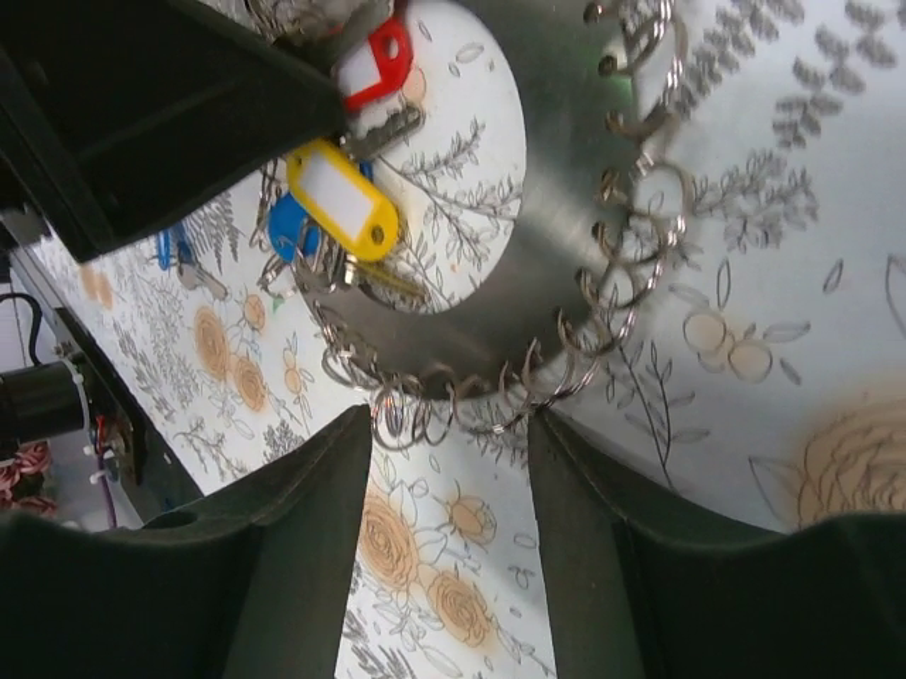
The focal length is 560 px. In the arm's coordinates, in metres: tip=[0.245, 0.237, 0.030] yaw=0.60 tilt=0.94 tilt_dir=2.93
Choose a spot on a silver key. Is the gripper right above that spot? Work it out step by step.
Silver key: pixel (404, 120)
Going straight down, the gripper lands at: (492, 400)
Gap right in the image: about -0.033 m
Gap up in the image: about 0.079 m
Image right, in the arm's axes = (cos(yaw), sin(yaw)) = (cos(0.60), sin(0.60)) = (0.825, 0.565)
Image up, in the arm's axes = (-sin(yaw), cos(yaw)) = (-0.565, 0.825)
Move = gap right * image right + gap up * image up = -0.033 * (0.825, 0.565) + 0.079 * (-0.565, 0.825) = (-0.072, 0.047) m
Target = tip + move = (0.245, 0.237) + (-0.072, 0.047) = (0.173, 0.284) m
Distance to move = sqrt((-0.072)^2 + 0.047^2) = 0.086 m
Lined up (within 0.02 m)? 0.086 >= 0.02, so no
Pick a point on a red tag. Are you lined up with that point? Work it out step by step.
Red tag: pixel (375, 71)
Going straight down, the gripper lands at: (492, 400)
Gap right in the image: about -0.042 m
Gap up in the image: about 0.094 m
Image right, in the arm's axes = (cos(yaw), sin(yaw)) = (cos(0.60), sin(0.60)) = (0.825, 0.565)
Image up, in the arm's axes = (-sin(yaw), cos(yaw)) = (-0.565, 0.825)
Move = gap right * image right + gap up * image up = -0.042 * (0.825, 0.565) + 0.094 * (-0.565, 0.825) = (-0.088, 0.054) m
Target = tip + move = (0.245, 0.237) + (-0.088, 0.054) = (0.157, 0.291) m
Distance to move = sqrt((-0.088)^2 + 0.054^2) = 0.103 m
Lined up (within 0.02 m)? 0.103 >= 0.02, so no
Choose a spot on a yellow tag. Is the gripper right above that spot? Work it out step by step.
Yellow tag: pixel (329, 184)
Going straight down, the gripper lands at: (492, 400)
Gap right in the image: about -0.057 m
Gap up in the image: about 0.062 m
Image right, in the arm's axes = (cos(yaw), sin(yaw)) = (cos(0.60), sin(0.60)) = (0.825, 0.565)
Image up, in the arm's axes = (-sin(yaw), cos(yaw)) = (-0.565, 0.825)
Move = gap right * image right + gap up * image up = -0.057 * (0.825, 0.565) + 0.062 * (-0.565, 0.825) = (-0.082, 0.019) m
Target = tip + move = (0.245, 0.237) + (-0.082, 0.019) = (0.163, 0.256) m
Distance to move = sqrt((-0.082)^2 + 0.019^2) = 0.084 m
Lined up (within 0.02 m)? 0.084 >= 0.02, so no
